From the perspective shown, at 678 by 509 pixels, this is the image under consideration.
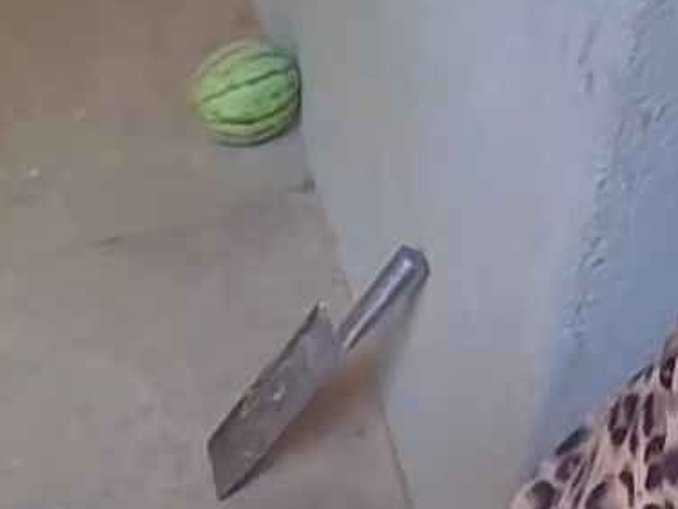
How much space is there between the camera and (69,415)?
114.0cm

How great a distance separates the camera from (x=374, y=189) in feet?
4.010

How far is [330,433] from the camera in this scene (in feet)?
3.793

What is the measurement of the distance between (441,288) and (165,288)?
538mm

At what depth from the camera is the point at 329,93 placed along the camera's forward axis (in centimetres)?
110.5

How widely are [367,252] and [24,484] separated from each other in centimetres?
49.0

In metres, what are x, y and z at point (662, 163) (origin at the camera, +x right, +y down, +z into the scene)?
(0.177, -0.049, 0.607)

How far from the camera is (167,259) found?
1460mm

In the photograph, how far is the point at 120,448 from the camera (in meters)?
1.127

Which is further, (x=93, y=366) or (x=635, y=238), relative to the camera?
(x=93, y=366)

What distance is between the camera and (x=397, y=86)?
1.059 metres

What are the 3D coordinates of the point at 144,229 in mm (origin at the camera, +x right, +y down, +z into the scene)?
(-262, -33, 1455)

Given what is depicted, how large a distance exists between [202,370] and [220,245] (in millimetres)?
268

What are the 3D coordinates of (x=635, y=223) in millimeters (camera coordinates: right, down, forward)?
(169, -17, 625)

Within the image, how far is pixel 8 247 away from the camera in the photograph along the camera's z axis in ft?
4.460

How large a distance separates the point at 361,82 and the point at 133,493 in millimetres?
478

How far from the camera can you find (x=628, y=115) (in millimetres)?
582

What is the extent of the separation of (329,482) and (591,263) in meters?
0.523

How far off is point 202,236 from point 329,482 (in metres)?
0.515
